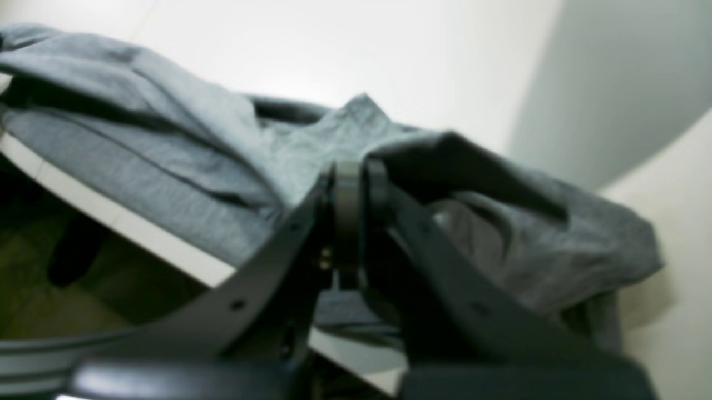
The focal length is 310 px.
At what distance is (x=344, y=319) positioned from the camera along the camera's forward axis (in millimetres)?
230

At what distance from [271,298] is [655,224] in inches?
10.86

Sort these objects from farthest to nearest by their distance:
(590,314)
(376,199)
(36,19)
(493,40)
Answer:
(36,19), (493,40), (590,314), (376,199)

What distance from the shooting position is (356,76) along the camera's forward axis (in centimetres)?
28.9

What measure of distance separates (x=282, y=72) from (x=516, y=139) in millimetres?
226

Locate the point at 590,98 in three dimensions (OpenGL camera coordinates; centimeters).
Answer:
(18.9, 8.3, -24.5)

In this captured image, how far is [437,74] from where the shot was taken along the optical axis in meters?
0.274

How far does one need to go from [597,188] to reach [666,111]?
8.4 centimetres

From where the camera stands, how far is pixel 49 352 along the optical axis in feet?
0.802

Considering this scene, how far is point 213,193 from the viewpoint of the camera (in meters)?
0.283

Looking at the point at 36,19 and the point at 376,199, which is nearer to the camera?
the point at 376,199

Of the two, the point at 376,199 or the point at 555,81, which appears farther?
the point at 555,81

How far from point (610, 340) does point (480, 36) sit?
0.258 meters

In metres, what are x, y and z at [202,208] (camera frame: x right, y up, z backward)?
(-0.143, -0.008, -0.283)

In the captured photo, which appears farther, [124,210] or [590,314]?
[124,210]

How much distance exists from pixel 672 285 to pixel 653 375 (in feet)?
0.200

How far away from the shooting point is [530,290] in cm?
18.2

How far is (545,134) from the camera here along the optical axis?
0.243 metres

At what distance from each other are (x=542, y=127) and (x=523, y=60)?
0.214 ft

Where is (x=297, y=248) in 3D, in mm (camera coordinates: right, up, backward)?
(-15, -12, -75)

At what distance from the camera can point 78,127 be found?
335 mm

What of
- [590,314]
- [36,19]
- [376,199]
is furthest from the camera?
[36,19]

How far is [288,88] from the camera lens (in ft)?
0.980
